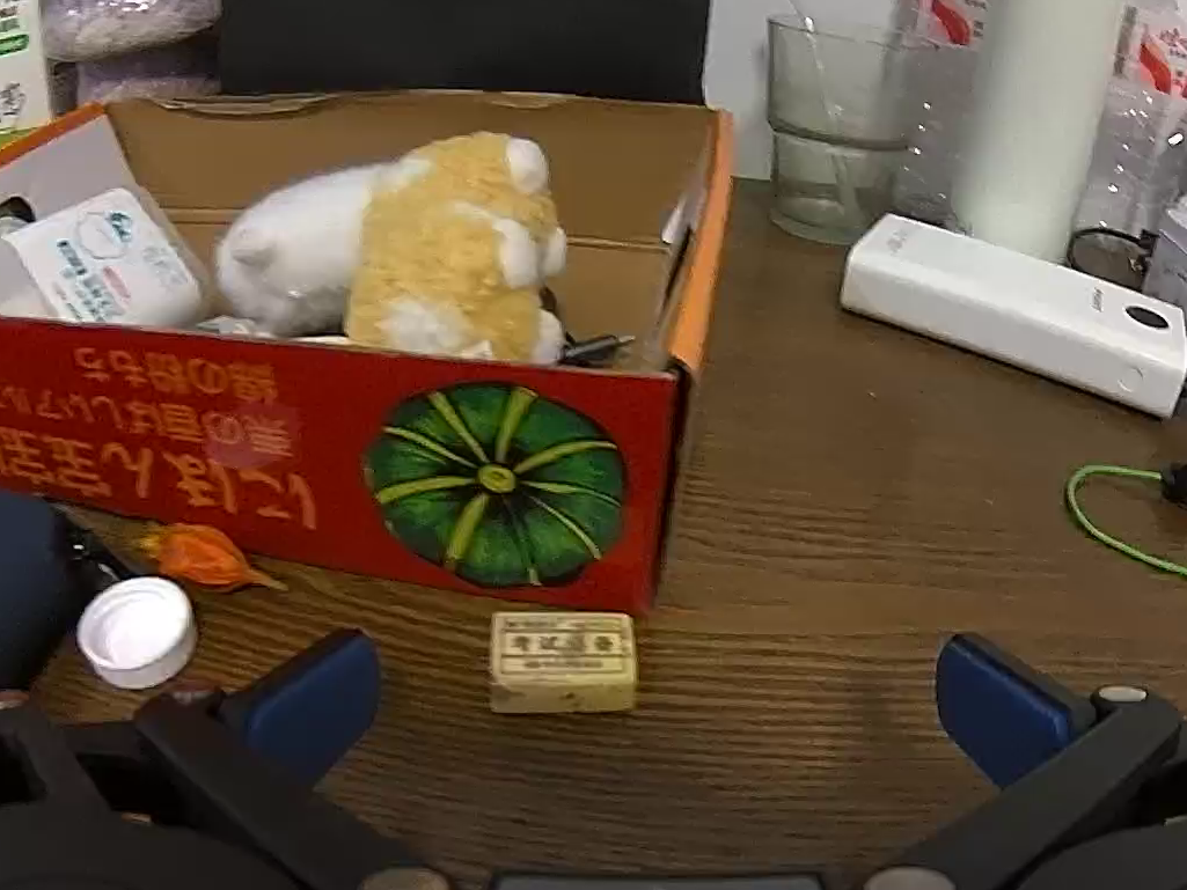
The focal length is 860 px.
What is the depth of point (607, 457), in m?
0.177
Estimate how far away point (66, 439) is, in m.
0.191
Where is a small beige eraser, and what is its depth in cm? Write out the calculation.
Position in the image: (552, 662)
Opposite edges: (490, 662), (636, 662)
Apparent span = 636 - 490 = 146 px
Actual span ≈ 3.2 cm
Distance = focal length · actual span / apparent span = 860 · 3.2 / 146 = 18.8 cm
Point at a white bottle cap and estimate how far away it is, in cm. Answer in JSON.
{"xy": [134, 631], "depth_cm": 17.4}
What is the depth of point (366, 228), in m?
0.245
